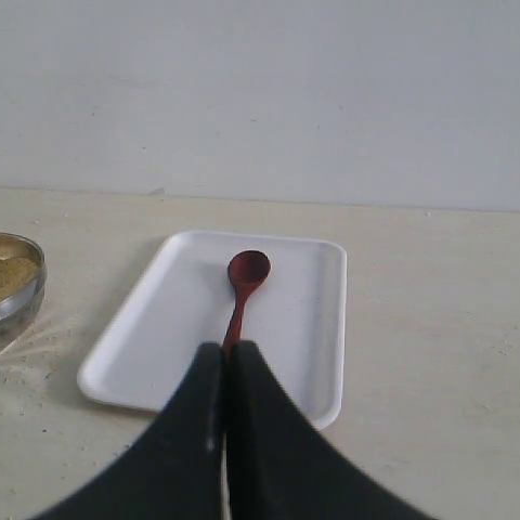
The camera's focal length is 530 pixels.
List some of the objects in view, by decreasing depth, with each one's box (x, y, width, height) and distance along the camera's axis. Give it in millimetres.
1. dark red spoon: [223, 250, 48, 109], 524 mm
2. white tray: [78, 231, 269, 198], 504 mm

